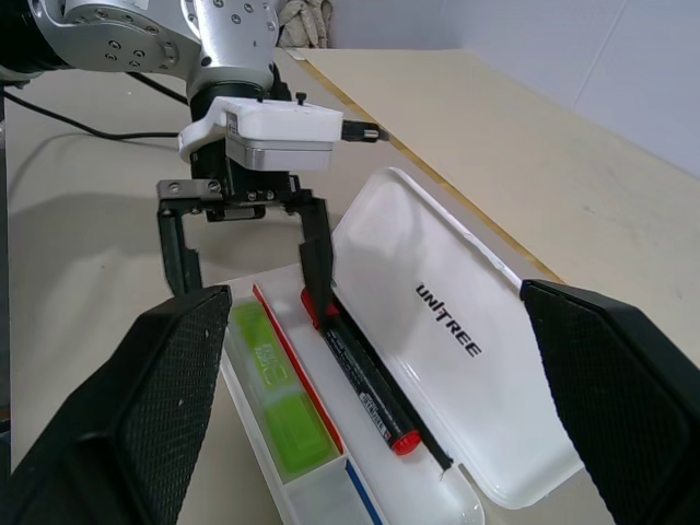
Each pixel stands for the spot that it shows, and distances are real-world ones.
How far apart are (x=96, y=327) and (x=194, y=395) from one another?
232 millimetres

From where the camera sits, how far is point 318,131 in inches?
7.37

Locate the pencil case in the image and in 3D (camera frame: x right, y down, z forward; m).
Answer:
(438,361), at (0.054, 0.057, 0.246)

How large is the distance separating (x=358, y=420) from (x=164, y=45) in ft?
0.777

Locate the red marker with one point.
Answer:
(366, 383)

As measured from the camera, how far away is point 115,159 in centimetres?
40.0

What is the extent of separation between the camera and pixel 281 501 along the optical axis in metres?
0.215

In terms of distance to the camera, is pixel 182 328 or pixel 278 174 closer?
pixel 182 328

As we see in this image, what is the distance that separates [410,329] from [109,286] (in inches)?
8.11

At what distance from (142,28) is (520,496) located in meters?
0.304

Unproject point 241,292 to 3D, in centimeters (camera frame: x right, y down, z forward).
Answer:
(-7.3, 2.2, 30.6)

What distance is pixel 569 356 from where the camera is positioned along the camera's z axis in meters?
0.082

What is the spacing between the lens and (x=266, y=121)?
0.173 meters

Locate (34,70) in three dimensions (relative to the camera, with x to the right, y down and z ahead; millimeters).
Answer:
(-184, -114, 253)

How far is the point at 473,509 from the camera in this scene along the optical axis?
0.226 meters

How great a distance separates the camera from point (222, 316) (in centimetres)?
9.8

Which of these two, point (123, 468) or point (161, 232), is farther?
point (161, 232)

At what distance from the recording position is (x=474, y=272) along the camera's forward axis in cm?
23.5

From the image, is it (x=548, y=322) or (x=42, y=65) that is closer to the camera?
(x=548, y=322)
